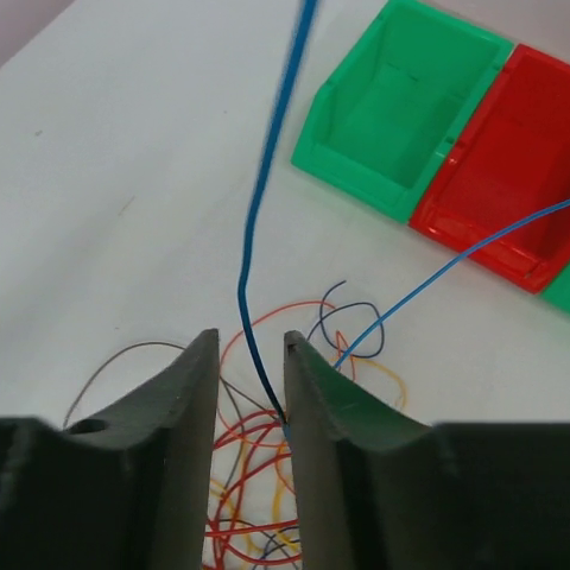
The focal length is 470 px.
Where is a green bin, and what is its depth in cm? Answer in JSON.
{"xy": [388, 113], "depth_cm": 47.5}
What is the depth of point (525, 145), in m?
0.450
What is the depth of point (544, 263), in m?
0.365
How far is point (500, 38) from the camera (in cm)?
40.3
